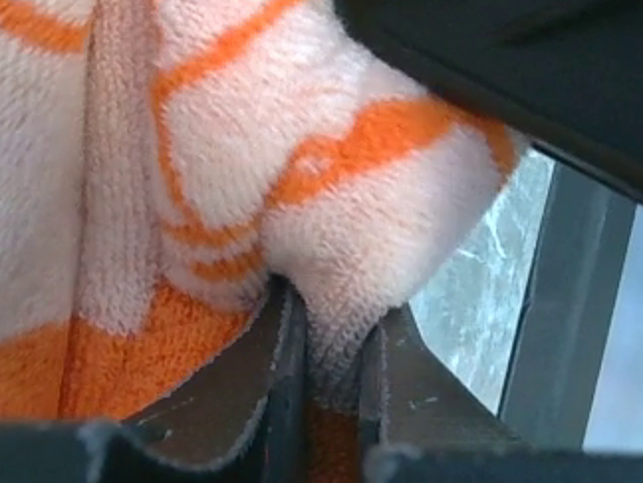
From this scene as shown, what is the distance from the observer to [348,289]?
12.8 cm

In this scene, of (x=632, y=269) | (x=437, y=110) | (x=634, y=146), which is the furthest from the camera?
(x=632, y=269)

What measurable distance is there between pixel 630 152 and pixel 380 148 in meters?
0.04

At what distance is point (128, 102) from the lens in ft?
0.41

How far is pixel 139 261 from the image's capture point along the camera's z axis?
0.445ft

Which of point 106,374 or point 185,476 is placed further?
point 106,374

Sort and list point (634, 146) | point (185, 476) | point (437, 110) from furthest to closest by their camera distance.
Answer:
1. point (437, 110)
2. point (634, 146)
3. point (185, 476)

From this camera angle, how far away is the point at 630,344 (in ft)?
1.58

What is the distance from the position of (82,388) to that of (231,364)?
58 millimetres

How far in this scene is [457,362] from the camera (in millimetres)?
292

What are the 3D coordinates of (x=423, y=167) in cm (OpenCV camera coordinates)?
(1.7, -1.2, 12.4)

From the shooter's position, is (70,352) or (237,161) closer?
(237,161)

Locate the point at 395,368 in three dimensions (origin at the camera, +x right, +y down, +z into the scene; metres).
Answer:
(0.009, 0.016, 0.098)

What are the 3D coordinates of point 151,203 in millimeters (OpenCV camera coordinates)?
(-28, -6, 131)

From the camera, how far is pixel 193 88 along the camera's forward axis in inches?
4.64

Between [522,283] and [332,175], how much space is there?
222 mm

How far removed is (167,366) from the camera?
147 millimetres

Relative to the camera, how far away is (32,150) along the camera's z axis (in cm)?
11.6

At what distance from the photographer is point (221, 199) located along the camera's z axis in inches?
4.88

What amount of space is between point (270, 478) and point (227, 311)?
0.06m

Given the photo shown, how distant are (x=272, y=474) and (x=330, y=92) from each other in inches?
2.35

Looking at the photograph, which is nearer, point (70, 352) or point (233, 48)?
point (233, 48)
